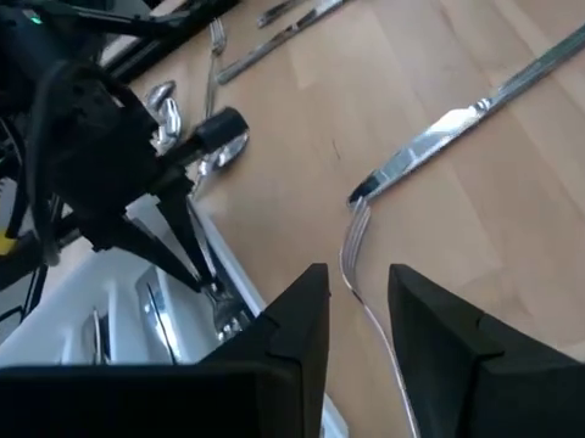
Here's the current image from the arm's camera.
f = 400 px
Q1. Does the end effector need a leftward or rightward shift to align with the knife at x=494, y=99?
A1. Right

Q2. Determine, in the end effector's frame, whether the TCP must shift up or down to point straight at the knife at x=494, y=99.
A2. Up

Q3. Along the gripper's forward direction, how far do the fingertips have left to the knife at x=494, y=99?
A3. 188 millimetres

